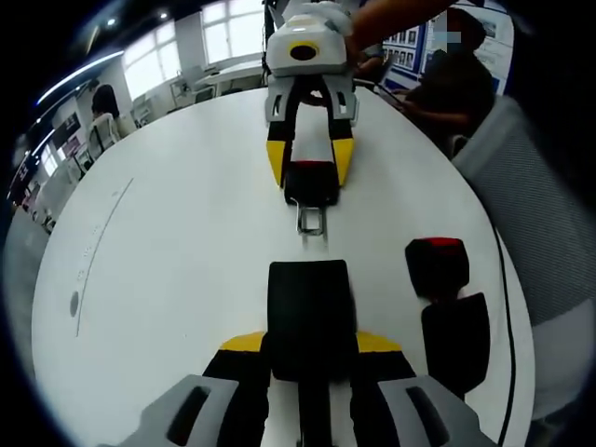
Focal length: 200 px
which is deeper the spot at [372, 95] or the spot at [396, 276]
The spot at [372, 95]
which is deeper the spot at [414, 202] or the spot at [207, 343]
The spot at [414, 202]
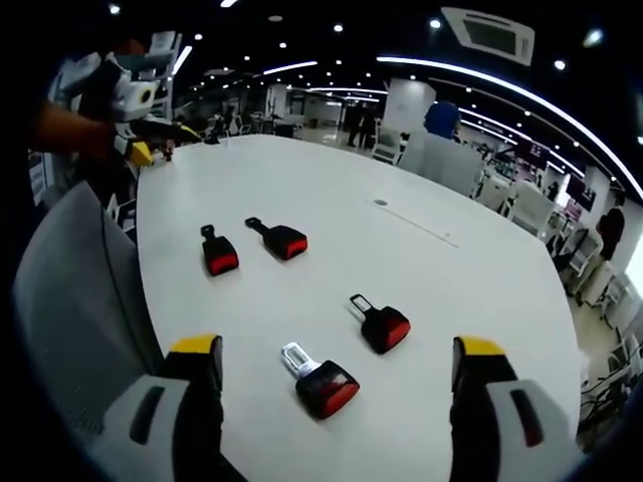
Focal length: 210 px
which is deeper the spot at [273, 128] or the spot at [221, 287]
The spot at [273, 128]
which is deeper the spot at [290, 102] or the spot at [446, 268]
The spot at [290, 102]
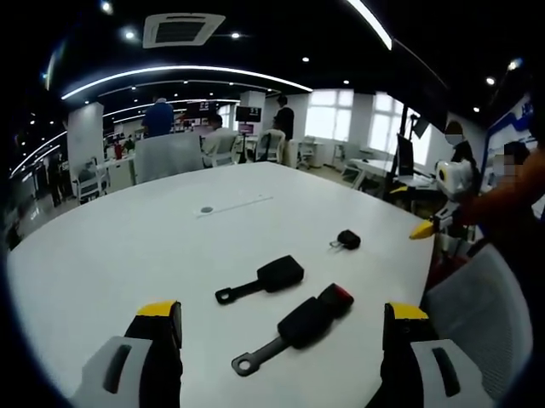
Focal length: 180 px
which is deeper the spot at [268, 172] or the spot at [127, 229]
The spot at [268, 172]
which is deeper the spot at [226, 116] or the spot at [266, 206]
The spot at [226, 116]
